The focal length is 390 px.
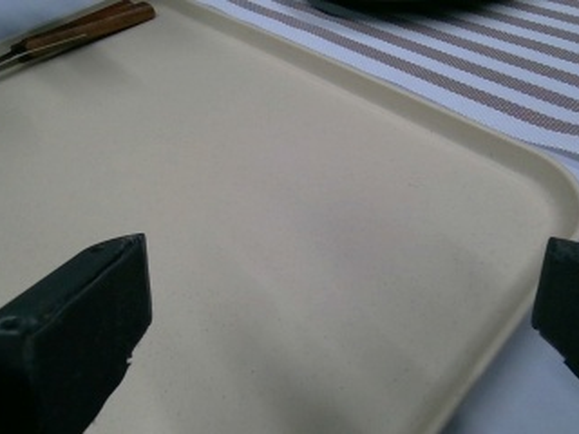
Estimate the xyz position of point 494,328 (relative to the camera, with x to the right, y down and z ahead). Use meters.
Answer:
(0.071, 0.038, 0.133)

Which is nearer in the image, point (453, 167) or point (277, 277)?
point (277, 277)

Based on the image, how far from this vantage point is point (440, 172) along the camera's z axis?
180mm

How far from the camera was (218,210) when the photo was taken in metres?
0.184

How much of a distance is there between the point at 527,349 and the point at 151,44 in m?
0.301

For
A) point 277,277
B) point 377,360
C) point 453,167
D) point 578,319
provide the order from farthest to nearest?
point 453,167 → point 277,277 → point 377,360 → point 578,319

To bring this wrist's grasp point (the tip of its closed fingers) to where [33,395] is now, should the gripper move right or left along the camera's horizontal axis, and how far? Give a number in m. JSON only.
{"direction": "left", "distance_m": 0.047}

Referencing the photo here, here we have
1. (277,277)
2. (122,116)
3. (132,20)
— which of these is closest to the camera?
(277,277)

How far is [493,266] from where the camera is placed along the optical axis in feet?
0.486

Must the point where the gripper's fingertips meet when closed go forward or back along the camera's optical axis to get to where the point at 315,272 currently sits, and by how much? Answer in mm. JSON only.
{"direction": "forward", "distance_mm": 45}

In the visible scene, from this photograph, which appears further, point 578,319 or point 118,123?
point 118,123

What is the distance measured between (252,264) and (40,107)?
19.5 centimetres

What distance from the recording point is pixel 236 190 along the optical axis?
7.48 inches

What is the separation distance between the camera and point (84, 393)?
0.064 meters

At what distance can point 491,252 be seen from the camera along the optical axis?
0.152 m

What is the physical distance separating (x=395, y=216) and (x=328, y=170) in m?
0.041

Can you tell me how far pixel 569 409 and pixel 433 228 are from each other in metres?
0.075

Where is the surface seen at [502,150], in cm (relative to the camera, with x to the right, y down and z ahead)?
(9.7, -3.0, 17.6)

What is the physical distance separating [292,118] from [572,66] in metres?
0.169

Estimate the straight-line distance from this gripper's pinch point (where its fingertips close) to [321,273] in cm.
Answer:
4.7

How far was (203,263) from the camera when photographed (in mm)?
167

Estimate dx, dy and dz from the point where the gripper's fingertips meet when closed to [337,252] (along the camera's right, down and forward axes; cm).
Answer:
(0.8, 0.8, 5.0)

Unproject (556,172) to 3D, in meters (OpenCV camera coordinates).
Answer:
(0.112, -0.019, 0.160)

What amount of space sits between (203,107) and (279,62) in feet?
0.196

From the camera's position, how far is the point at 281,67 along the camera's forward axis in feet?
0.820

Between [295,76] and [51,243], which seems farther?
[295,76]

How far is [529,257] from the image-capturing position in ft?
0.486
